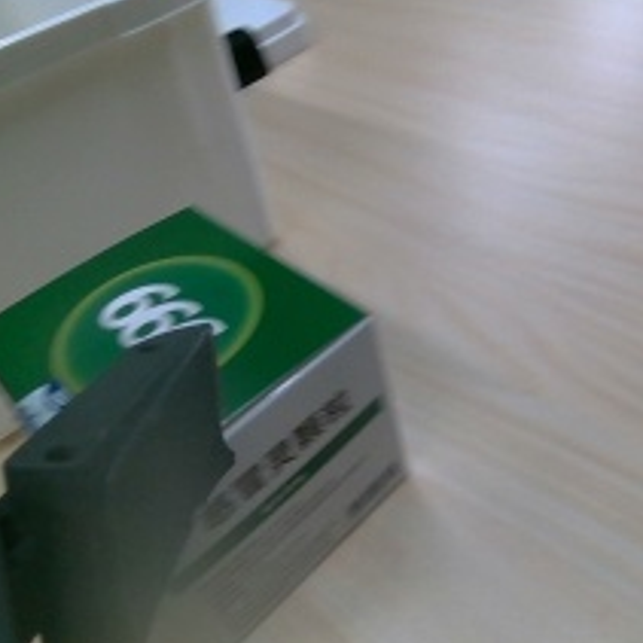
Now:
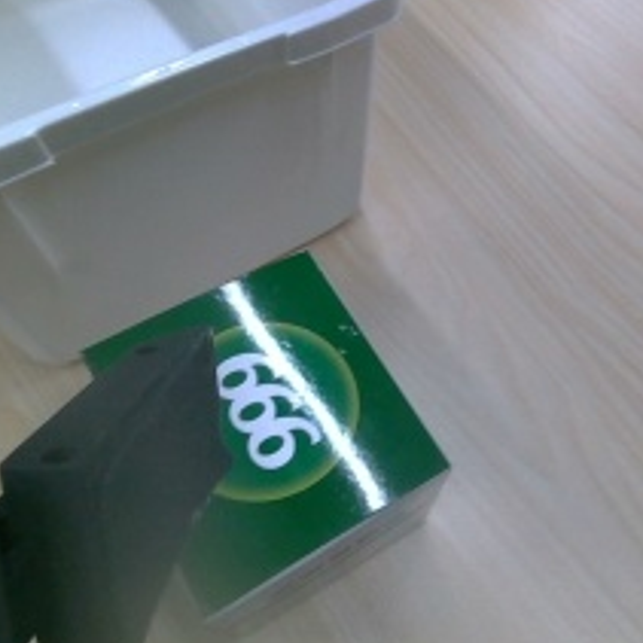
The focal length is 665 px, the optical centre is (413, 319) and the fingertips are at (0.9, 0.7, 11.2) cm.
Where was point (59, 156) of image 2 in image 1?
out of view
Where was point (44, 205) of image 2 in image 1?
out of view
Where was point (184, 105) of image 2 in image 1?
[29, 87]
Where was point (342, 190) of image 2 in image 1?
[242, 202]
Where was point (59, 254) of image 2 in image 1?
out of view
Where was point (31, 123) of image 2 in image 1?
out of view
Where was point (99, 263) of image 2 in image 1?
out of view
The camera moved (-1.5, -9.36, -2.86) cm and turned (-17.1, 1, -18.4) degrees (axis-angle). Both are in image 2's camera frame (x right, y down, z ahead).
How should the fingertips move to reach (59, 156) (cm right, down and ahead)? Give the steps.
Match in image 1: out of view, so can't triangulate
Depth ~ 17.6 cm
Right of the camera = (x - centre x) * depth / focal length = (59 - 413) * 17.6 / 665 = -9.4 cm
Down from the camera = (y - centre y) * depth / focal length = (156 - 319) * 17.6 / 665 = -4.3 cm
From the fingertips = (right, down, depth) - fingertips = (-9.4, -4.3, 17.6) - (0.9, 0.7, 11.2) = (-10.3, -5.0, 6.4) cm
If I closed now, would that point be between the fingertips? no
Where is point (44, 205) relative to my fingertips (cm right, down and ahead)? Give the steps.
Match in image 1: out of view, so can't triangulate
Depth ~ 18.7 cm
Right of the camera = (x - centre x) * depth / focal length = (44 - 413) * 18.7 / 665 = -10.4 cm
Down from the camera = (y - centre y) * depth / focal length = (205 - 319) * 18.7 / 665 = -3.2 cm
From the fingertips = (right, down, depth) - fingertips = (-10.4, -3.2, 18.7) - (0.9, 0.7, 11.2) = (-11.3, -3.9, 7.5) cm
If I closed now, would that point be between the fingertips? no
